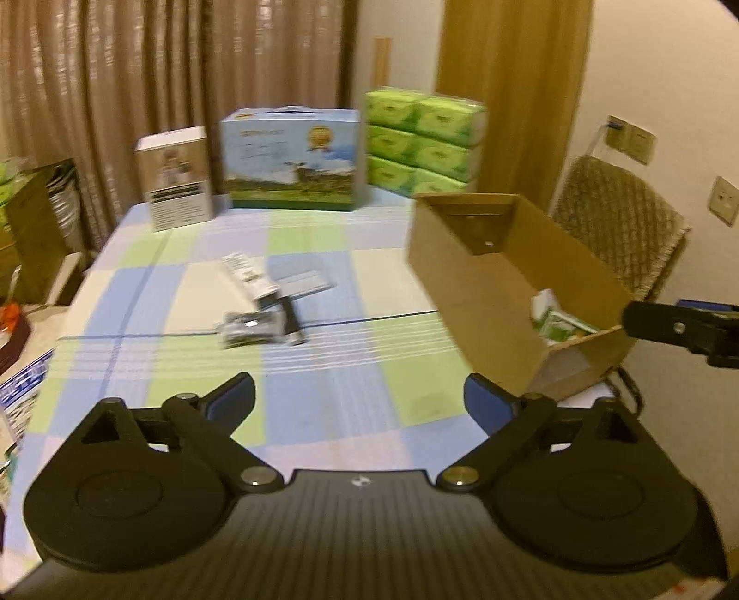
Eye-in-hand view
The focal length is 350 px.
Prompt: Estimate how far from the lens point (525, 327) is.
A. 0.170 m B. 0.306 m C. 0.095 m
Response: B.

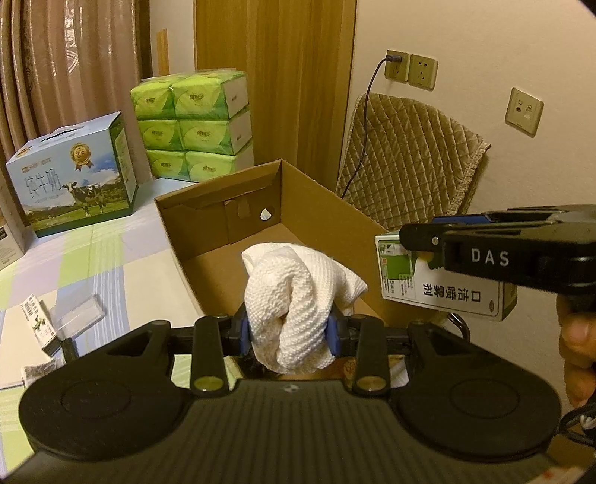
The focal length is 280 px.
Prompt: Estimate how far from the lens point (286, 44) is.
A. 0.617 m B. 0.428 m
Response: A.

